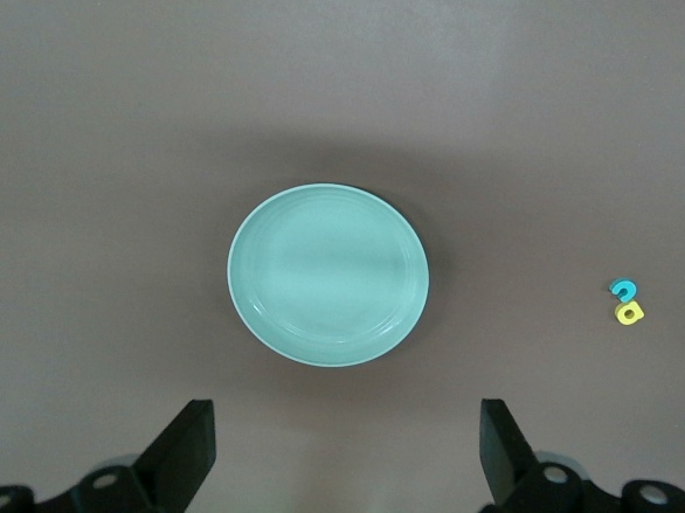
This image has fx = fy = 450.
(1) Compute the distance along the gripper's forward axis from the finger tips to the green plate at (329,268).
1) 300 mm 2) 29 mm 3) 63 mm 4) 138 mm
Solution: 1) 300 mm
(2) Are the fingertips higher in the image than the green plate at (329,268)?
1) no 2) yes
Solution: 1) no
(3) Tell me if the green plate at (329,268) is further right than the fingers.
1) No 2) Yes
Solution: 1) No
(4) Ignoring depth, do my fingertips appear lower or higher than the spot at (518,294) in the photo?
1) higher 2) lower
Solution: 2) lower
